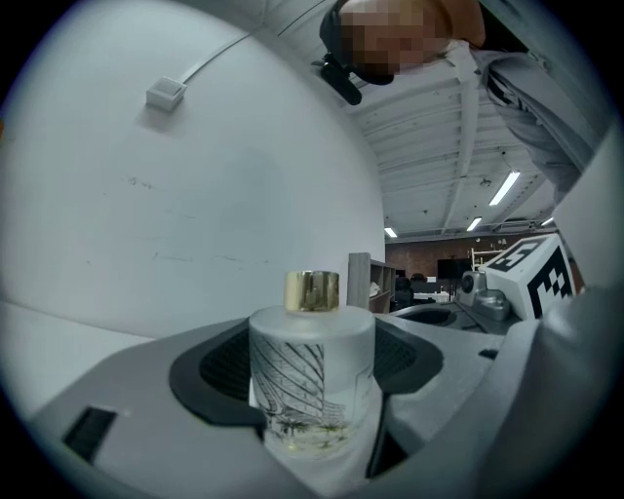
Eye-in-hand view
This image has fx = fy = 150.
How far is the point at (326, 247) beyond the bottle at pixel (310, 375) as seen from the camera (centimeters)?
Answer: around 61.4 cm
